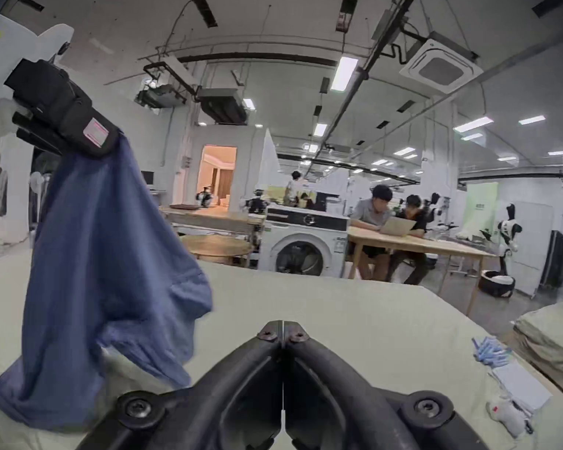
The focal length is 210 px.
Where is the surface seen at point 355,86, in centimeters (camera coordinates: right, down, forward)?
(154.8, -292.1, 359.9)

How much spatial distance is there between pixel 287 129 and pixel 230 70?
3.349 m

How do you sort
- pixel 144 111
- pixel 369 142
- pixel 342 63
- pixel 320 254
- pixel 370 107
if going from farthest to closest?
pixel 369 142, pixel 370 107, pixel 144 111, pixel 342 63, pixel 320 254

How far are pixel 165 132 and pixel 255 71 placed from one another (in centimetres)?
340.9

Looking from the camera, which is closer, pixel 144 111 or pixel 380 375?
pixel 380 375

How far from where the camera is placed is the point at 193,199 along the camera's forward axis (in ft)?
20.117

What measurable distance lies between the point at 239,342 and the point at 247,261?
4.285 ft

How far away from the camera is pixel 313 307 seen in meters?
0.648

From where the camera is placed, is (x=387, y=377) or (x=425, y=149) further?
(x=425, y=149)

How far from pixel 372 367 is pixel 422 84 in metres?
7.258

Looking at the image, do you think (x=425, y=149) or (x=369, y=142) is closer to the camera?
(x=425, y=149)

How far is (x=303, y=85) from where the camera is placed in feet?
20.295

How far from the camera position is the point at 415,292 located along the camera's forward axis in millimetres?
843

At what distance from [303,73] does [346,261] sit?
651.4 centimetres

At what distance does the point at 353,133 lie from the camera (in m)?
7.832

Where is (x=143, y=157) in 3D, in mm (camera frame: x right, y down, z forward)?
(-3755, -1875, 4743)

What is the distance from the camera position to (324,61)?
3.081 meters

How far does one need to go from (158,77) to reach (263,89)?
12.649ft

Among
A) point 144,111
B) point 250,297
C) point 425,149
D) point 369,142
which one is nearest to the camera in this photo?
point 250,297

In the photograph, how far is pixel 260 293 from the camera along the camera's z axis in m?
0.711

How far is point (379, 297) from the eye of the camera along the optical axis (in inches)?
30.25

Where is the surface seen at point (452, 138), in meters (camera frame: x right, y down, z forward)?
(5.432, -2.799, 4.846)

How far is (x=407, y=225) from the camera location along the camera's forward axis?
164.8 centimetres
